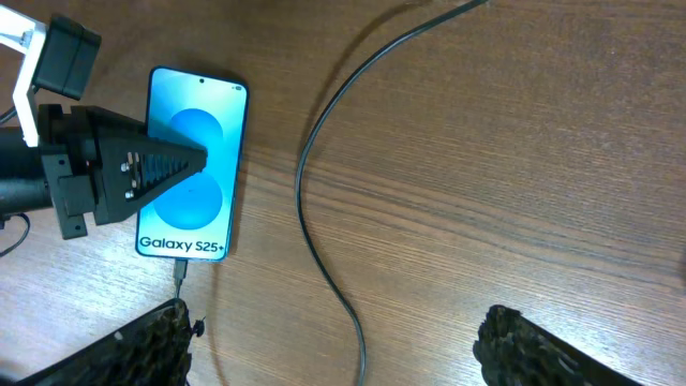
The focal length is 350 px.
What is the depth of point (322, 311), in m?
0.306
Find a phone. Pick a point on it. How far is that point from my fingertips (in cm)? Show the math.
Where the fingertips would meet: pixel (339, 319), depth ≈ 9.5 cm
Phone: pixel (196, 102), depth ≈ 27.8 cm
Forward = object depth − fingertip depth = 27.8 − 9.5 = 18.3 cm
Right of the fingertips ≈ -11.5 cm
Down from the fingertips ≈ -10.6 cm
Straight-line distance = √(forward² + right² + down²) = √(18.3² + (-11.5)² + (-10.6)²) = 24.1 cm
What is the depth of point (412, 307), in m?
0.284
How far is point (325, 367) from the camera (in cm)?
31.1
